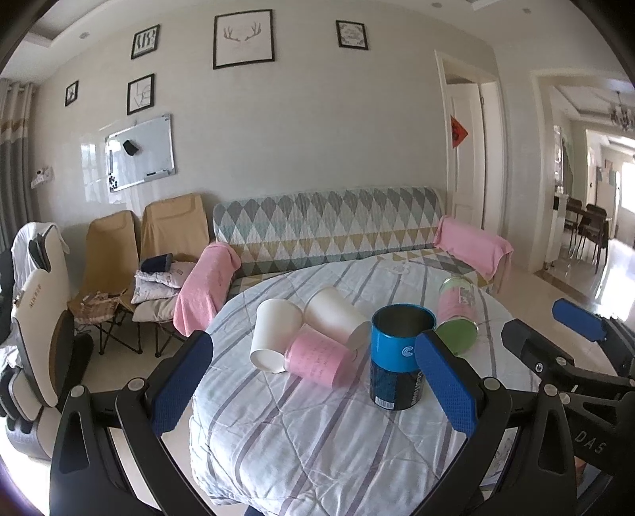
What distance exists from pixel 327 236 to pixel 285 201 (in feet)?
1.08

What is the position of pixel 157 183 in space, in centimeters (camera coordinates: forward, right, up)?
(133.7, -102.4, 51.4)

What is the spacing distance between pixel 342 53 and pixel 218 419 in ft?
6.39

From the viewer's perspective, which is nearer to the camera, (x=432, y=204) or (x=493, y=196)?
(x=432, y=204)

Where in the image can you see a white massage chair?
(36,318)

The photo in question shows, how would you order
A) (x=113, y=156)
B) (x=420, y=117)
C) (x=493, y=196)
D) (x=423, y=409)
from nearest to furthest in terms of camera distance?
(x=423, y=409) < (x=113, y=156) < (x=420, y=117) < (x=493, y=196)

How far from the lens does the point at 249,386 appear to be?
0.889 feet

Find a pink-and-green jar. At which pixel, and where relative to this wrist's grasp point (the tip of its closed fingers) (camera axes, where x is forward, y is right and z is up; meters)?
[457, 314], offset (0.144, 0.192, -0.035)

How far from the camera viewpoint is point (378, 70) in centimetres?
131.8

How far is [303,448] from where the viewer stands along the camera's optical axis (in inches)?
7.39

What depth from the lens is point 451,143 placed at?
1.61 metres

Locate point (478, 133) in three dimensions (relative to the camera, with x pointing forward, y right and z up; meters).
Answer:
(1.923, 1.824, 1.388)

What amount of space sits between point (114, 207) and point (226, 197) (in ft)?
2.92

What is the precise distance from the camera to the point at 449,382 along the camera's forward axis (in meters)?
0.07

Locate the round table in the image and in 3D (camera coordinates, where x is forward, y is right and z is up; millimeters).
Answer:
[318, 437], at (200, 7, -177)

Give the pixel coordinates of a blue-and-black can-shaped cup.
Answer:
(399, 357)

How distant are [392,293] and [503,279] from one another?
1.22 meters

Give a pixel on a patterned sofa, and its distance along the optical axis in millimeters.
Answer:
(330, 234), 1449 millimeters

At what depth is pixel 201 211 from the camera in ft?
4.53

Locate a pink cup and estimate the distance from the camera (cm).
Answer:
[318, 357], 25.5 cm

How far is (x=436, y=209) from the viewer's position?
5.069 feet

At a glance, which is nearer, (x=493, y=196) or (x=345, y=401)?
(x=345, y=401)

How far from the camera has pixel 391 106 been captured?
1.44 m
